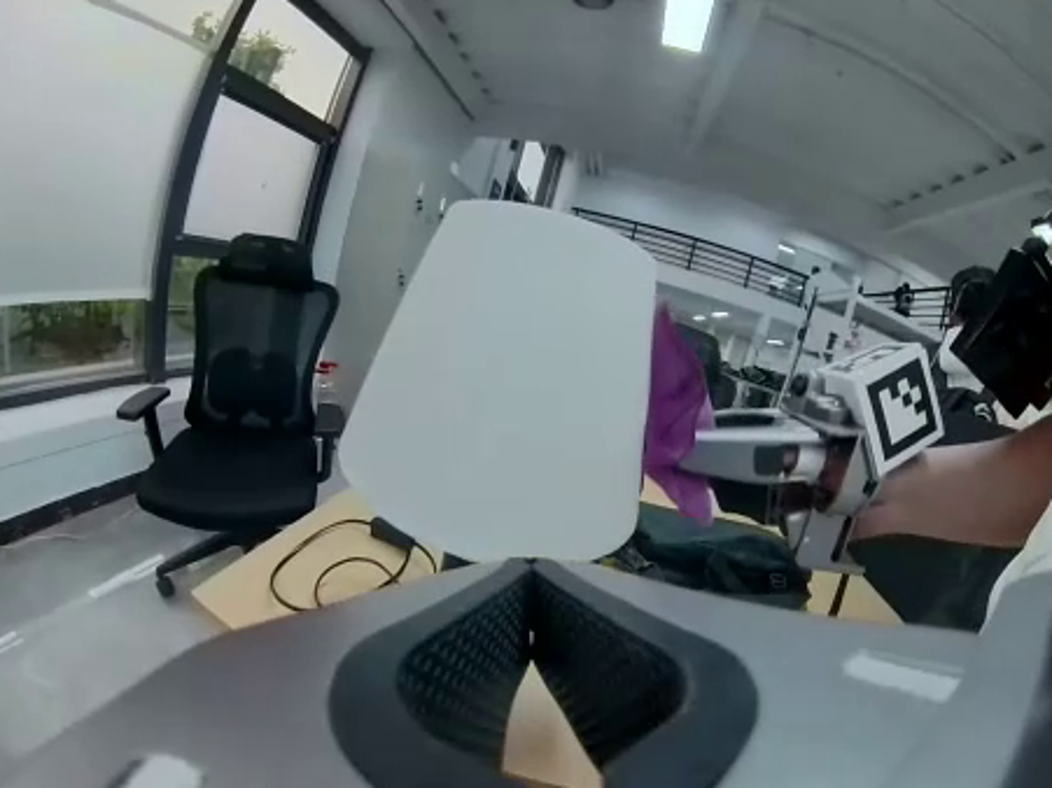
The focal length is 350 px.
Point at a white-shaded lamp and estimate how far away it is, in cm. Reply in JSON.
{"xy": [498, 423], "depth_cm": 16.5}
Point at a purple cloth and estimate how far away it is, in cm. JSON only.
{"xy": [679, 409], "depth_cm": 21.2}
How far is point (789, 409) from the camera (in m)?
0.229
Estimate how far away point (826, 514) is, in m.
0.183
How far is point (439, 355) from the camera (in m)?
0.173
